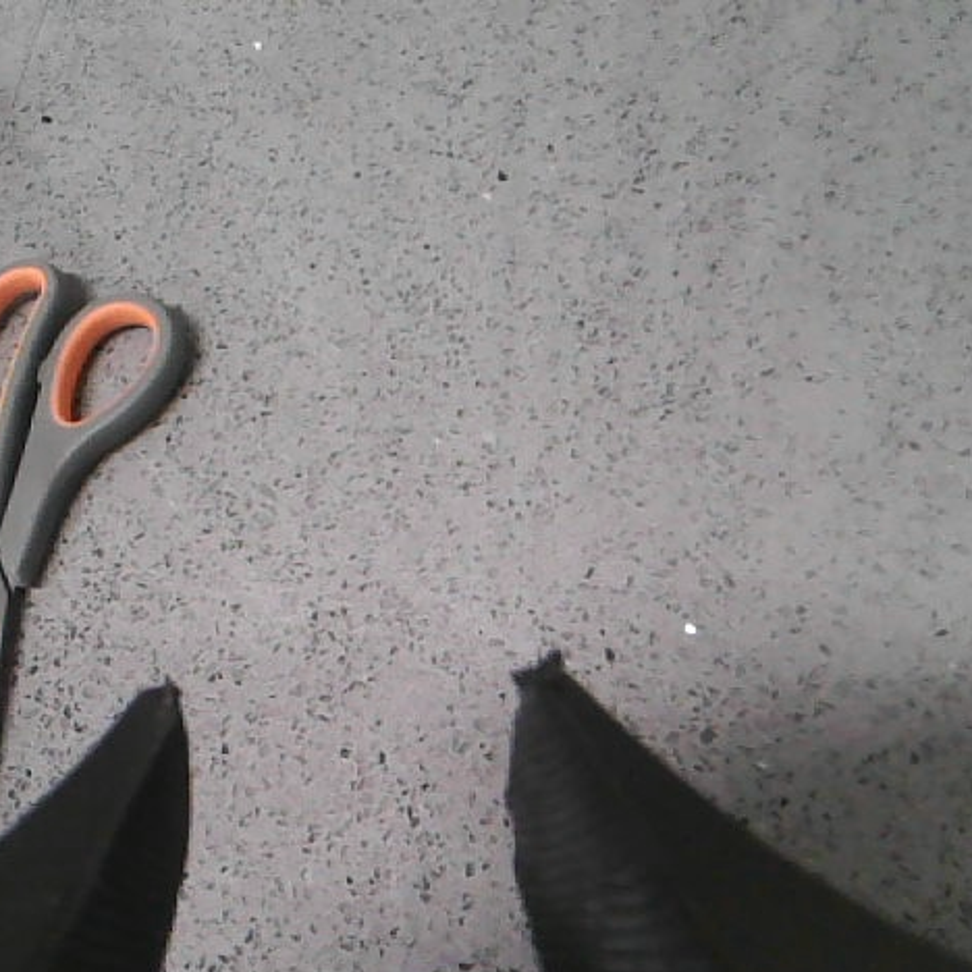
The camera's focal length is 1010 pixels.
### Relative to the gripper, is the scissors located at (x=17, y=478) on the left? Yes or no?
yes

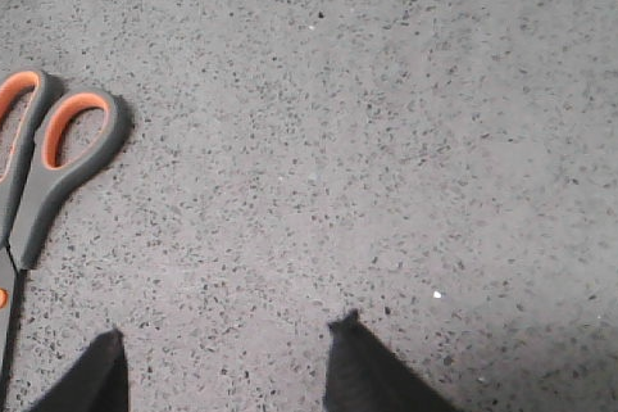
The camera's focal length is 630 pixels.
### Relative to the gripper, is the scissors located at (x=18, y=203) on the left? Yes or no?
yes

